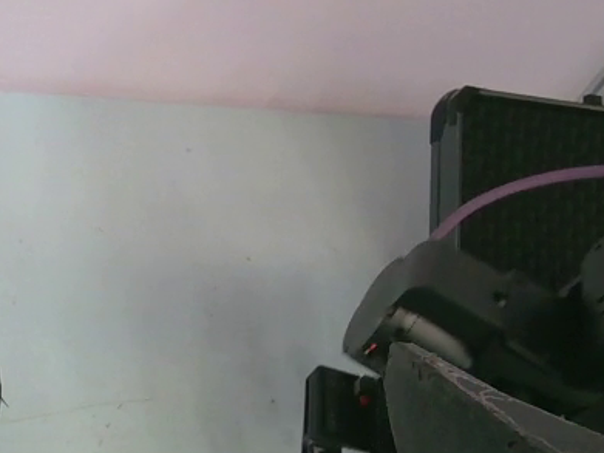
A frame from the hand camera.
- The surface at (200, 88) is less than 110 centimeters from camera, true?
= yes
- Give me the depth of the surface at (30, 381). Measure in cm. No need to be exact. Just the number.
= 47
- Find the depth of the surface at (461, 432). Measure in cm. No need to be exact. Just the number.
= 11
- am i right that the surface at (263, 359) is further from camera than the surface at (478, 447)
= yes
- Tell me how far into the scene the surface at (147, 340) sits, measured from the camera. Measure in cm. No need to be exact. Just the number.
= 54
